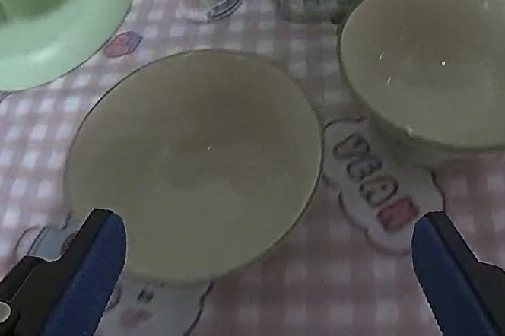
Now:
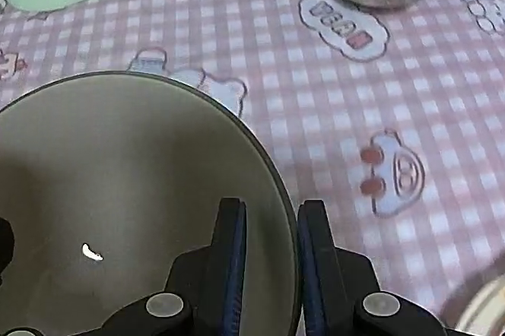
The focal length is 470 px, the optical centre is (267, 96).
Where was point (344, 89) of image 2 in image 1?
[356, 302]
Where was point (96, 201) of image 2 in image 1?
out of view
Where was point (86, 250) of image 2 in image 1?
out of view
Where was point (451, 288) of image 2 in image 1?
out of view
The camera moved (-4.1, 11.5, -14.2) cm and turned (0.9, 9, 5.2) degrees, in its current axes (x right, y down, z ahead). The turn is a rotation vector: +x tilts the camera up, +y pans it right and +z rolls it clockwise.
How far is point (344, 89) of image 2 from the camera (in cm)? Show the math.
Same point in image 1: (356, 302)
Lens distortion: too large to triangulate
Depth ≈ 37.1 cm
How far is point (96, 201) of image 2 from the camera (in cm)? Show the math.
Same point in image 1: out of view, so can't triangulate
Depth ≈ 15.9 cm
